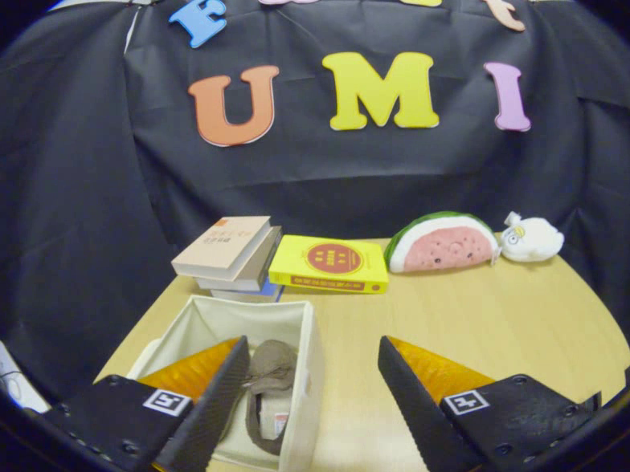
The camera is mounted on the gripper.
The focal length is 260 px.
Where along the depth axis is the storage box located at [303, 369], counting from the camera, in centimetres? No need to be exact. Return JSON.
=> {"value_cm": 23}
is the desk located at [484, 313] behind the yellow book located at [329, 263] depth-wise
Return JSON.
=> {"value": false}
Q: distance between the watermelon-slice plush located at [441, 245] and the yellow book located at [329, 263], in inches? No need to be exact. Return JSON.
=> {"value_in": 10}
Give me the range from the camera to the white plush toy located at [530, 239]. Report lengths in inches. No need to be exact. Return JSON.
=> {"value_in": 20}
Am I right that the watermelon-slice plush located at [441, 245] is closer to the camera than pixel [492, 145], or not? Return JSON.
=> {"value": true}
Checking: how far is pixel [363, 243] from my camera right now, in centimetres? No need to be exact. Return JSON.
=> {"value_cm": 67}
